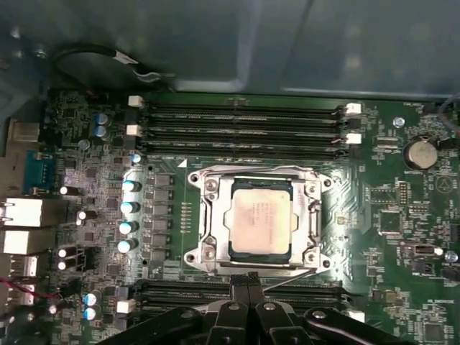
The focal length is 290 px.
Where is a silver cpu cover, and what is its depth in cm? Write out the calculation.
Location: (270, 222)
Edges: (200, 217), (320, 222)
Apparent size = sqrt((320 - 200)^2 + (222 - 217)^2) = 120 px
True size ≈ 8.2 cm
Distance = focal length * true size / apparent size = 290 * 8.2 / 120 = 19.8 cm
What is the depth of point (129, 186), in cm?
19.4
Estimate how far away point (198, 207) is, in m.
0.201
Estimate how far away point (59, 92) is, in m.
0.209
